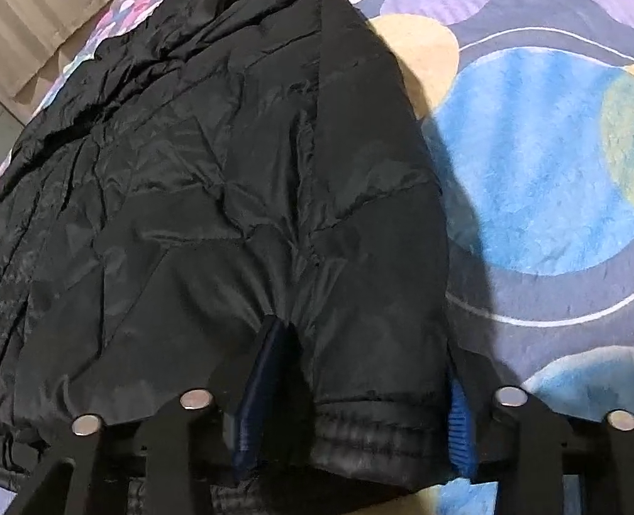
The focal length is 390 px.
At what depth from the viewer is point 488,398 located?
7.7 cm

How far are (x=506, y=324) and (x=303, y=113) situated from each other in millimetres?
120

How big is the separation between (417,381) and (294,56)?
174 millimetres

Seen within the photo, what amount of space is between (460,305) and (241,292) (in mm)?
74

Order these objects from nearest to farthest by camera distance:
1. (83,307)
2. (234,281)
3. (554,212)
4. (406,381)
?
(406,381) < (554,212) < (234,281) < (83,307)

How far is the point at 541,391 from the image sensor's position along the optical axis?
97 mm

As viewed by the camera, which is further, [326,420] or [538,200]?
[538,200]

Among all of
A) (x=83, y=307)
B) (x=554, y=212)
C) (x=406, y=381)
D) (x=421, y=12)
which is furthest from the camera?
(x=421, y=12)

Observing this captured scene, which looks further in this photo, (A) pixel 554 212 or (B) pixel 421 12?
(B) pixel 421 12

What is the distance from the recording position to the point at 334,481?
0.098 m

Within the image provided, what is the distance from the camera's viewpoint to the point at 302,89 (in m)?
0.171

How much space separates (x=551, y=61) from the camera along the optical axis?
0.443ft

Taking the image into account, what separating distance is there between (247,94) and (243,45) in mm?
61

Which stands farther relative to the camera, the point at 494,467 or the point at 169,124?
the point at 169,124

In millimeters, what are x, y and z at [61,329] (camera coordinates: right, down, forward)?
(-123, 36, 153)

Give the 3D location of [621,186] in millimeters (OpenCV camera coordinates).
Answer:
(105, -23, 101)

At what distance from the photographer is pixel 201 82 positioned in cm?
21.3

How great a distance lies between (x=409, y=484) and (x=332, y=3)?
0.804 ft

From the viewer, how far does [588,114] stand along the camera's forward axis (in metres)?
0.116

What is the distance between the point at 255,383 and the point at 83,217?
0.199m

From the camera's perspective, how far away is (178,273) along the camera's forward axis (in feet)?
0.471

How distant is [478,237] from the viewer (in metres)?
0.124

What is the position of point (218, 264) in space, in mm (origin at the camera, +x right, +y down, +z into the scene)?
(-37, 3, 142)
